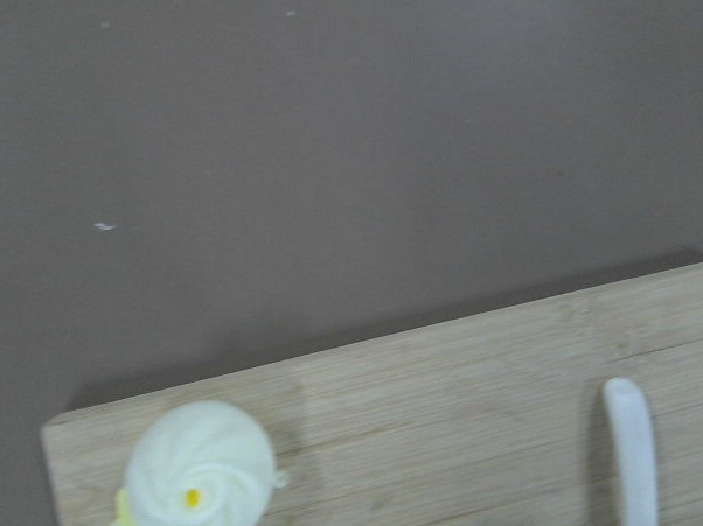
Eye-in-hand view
How far apart are pixel x=515, y=189 and pixel x=348, y=112 in real space, point to point in cm? Answer in a sentence.
Answer:
In the real scene, pixel x=515, y=189 and pixel x=348, y=112 are separated by 9.1 centimetres, point to point.
What's the distance from my viewpoint to pixel x=577, y=1 in cm? Tell me briefly.
Answer:
Looking through the camera, pixel x=577, y=1 is about 27.6 centimetres away.
In this picture, how far from the camera is pixel x=515, y=189 in cm? Tell me briefly.
Answer:
The photo places pixel x=515, y=189 at a depth of 27.2 centimetres.
